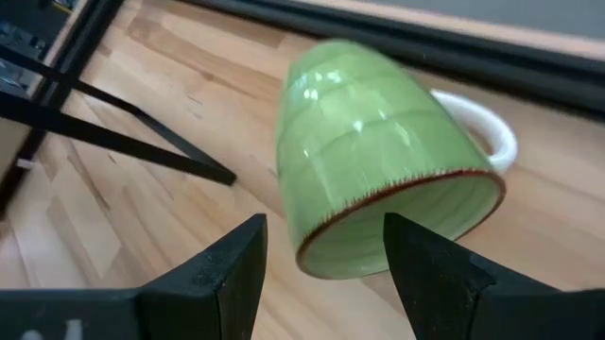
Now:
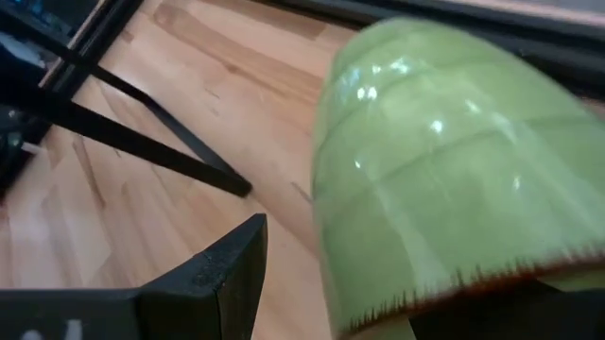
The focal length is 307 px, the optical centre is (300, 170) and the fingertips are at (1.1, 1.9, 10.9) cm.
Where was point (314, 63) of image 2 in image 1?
[277, 68]
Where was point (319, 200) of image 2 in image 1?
[283, 176]
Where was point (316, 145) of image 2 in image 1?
[277, 136]
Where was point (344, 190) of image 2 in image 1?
[296, 164]
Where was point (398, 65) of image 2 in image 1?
[333, 76]
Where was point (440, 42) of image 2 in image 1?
[362, 61]
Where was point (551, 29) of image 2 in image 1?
[443, 38]
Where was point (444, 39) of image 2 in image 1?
[365, 59]
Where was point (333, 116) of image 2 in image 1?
[288, 113]
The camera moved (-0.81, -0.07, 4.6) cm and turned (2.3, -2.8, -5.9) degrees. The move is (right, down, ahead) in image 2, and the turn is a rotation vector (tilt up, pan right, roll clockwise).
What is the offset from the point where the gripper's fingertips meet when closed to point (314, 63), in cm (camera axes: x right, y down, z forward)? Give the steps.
In image 1: (277, 68)
Lens distortion: small
Without the rotation = (277, 68) rotated by (-2.3, 2.8, 5.9) degrees = (302, 81)
Shift in y = 81 - 63 = 18 px
Pixels from centre = 81 - 170 = -89 px
Depth = (focal length · move down - pixels from centre · move ahead) / shift = (307 · (-0.07) - (-89) · 4.6) / 18 = (-21.49 - (-409.4)) / 18 = 387.91 / 18 = 21.6 cm
Right of the camera = (x - centre x) · depth / focal length = (314 - 300) · 21.6 / 307 = 1.0 cm
Down from the camera = (y - centre y) · depth / focal length = (63 - 170) · 21.6 / 307 = -7.5 cm
From the fingertips = (right, down, depth) - fingertips = (1.0, -7.5, 21.6) - (1.1, 1.9, 10.9) = (-0.1, -9.4, 10.7) cm
Would closing now pinch that exact spot? no
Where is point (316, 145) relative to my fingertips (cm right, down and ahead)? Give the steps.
In image 1: (277, 136)
Lens distortion: small
Without the rotation = (277, 136) rotated by (-2.3, 2.8, 5.9) degrees = (295, 147)
Shift in x = 295 - 316 = -21 px
Pixels from centre = 295 - 300 = -5 px
Depth = (focal length · move right - pixels from centre · move ahead) / shift = (307 · (-0.81) - (-5) · 4.6) / (-21) = (-248.67 - (-23)) / (-21) = -225.67 / (-21) = 10.7 cm
Right of the camera = (x - centre x) · depth / focal length = (316 - 300) · 10.7 / 307 = 0.6 cm
Down from the camera = (y - centre y) · depth / focal length = (145 - 170) · 10.7 / 307 = -0.9 cm
From the fingertips = (right, down, depth) - fingertips = (0.6, -0.9, 10.7) - (1.1, 1.9, 10.9) = (-0.5, -2.8, -0.2) cm
Would closing now pinch that exact spot? no
